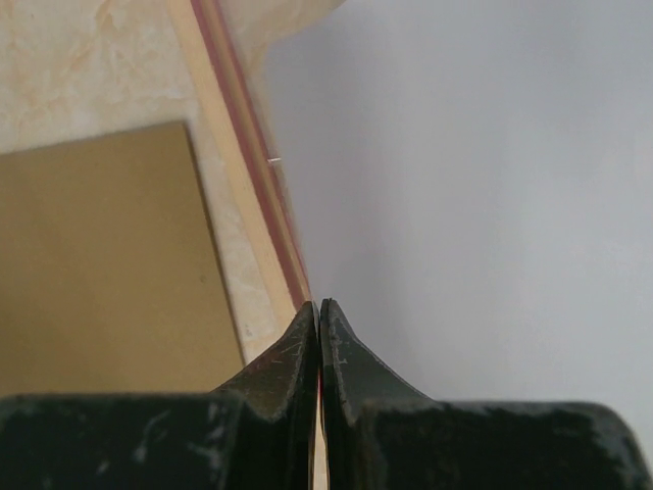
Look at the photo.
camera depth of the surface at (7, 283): 374 mm.
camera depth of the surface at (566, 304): 230 mm.
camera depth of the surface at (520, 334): 243 mm.
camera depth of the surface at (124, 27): 265 mm.
